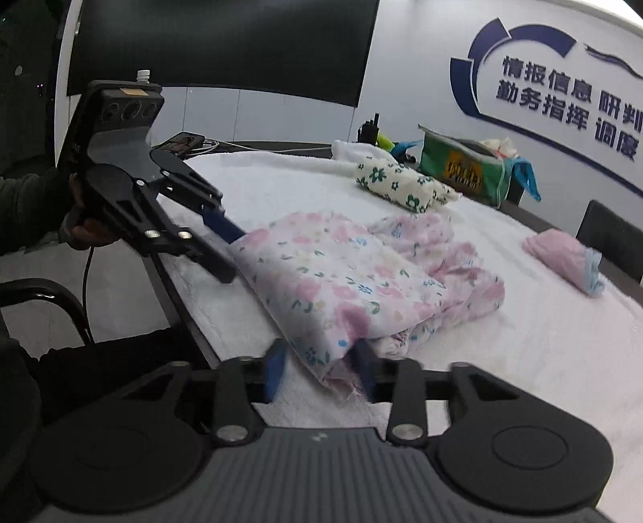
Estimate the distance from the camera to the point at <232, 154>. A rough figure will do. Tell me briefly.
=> The point at <232, 154> is at a depth of 543 millimetres.
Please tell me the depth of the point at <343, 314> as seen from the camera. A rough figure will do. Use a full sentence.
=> The distance between the lens and the point at <343, 314> is 142 millimetres.
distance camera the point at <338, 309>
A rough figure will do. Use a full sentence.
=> The point at <338, 309> has a depth from the camera of 142 millimetres.
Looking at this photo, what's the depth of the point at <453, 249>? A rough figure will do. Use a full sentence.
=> The distance between the lens and the point at <453, 249> is 261 millimetres.
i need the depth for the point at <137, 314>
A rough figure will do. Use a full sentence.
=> The camera is separated from the point at <137, 314> by 1150 millimetres.
